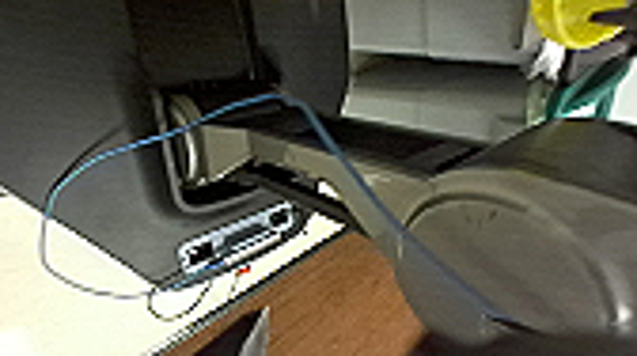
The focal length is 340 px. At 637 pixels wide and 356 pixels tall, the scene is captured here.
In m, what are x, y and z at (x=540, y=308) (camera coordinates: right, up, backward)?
(0.095, -0.056, -0.147)

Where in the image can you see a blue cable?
(142, 142)

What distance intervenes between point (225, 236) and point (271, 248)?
4.09 inches

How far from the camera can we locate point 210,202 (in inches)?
20.55

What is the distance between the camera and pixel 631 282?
0.130 m

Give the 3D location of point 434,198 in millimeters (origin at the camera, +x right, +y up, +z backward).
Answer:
(62, -11, -185)

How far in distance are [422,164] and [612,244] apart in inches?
4.21

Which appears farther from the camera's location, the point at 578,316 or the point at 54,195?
the point at 54,195

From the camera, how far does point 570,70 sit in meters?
0.645

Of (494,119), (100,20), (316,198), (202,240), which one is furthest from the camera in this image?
(494,119)

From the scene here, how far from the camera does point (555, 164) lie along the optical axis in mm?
159

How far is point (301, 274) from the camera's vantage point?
1.282 meters

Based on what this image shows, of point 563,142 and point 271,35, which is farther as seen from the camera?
point 271,35

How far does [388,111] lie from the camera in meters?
0.985

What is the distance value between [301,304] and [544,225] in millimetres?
1289

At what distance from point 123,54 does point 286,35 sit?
0.275 metres

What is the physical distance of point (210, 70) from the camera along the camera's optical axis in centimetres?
54.5

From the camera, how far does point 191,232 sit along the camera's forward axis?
1.746ft
